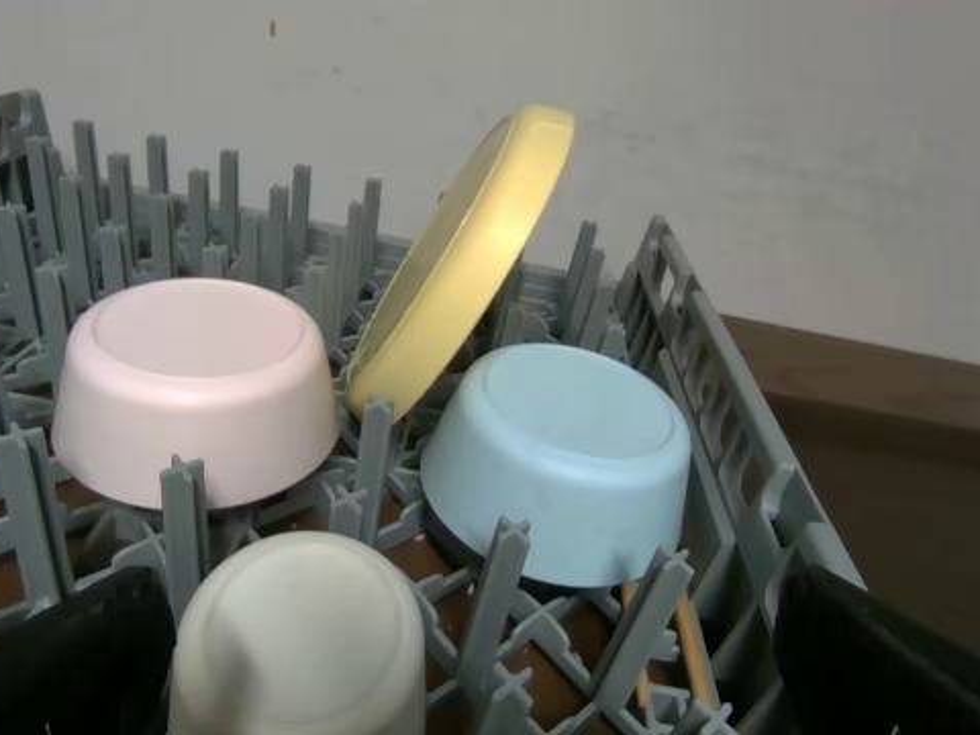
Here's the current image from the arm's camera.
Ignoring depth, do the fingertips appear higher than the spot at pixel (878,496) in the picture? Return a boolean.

false

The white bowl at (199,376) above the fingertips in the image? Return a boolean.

true

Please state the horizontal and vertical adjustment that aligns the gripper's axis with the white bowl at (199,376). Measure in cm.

9.7 centimeters left, 3.7 centimeters down

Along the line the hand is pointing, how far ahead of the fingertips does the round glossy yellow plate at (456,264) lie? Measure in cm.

17.2 centimeters

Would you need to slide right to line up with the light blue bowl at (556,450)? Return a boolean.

true

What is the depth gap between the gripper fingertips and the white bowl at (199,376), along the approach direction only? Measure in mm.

145 millimeters

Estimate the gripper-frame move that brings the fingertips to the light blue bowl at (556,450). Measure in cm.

3.4 centimeters right, 6.1 centimeters down, 13.3 centimeters forward

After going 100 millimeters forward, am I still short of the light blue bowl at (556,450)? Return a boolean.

true

